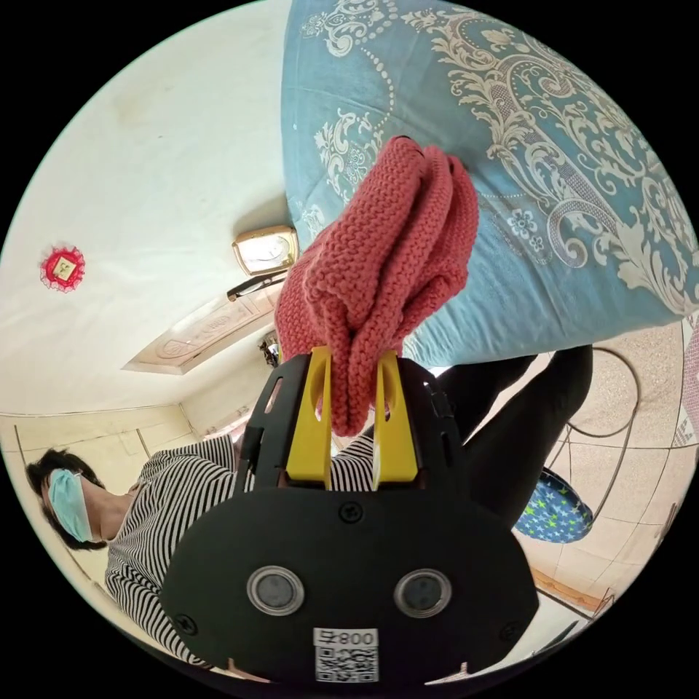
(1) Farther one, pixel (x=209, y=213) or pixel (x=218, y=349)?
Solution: Pixel (x=218, y=349)
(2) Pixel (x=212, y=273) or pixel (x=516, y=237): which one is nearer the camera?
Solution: Pixel (x=516, y=237)
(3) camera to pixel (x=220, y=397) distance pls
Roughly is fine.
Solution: ~3246 mm
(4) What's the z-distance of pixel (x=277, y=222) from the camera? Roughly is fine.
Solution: ~1018 mm
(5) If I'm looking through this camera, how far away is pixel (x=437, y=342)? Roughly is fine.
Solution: ~461 mm
